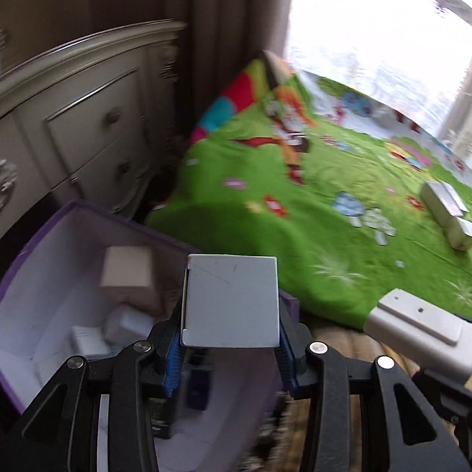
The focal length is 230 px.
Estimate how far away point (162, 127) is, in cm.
48.7
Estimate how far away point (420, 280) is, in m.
0.226
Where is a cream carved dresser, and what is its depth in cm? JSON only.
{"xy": [80, 120], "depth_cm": 26.3}
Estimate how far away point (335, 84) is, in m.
0.505
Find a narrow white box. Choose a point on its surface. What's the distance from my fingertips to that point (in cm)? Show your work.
Where the fingertips would meet: pixel (228, 302), depth ~ 13.1 cm
Narrow white box: pixel (231, 293), depth ~ 9.4 cm
Ahead = object depth - fingertip depth = 9.4 - 13.1 = -3.7 cm
Right of the fingertips ~ 0.1 cm
Down from the fingertips ~ -1.3 cm
Distance = sqrt(ahead**2 + right**2 + down**2) = sqrt((-3.7)**2 + 0.1**2 + (-1.3)**2) = 3.9 cm
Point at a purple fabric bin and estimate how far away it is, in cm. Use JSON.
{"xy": [48, 291], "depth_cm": 25.6}
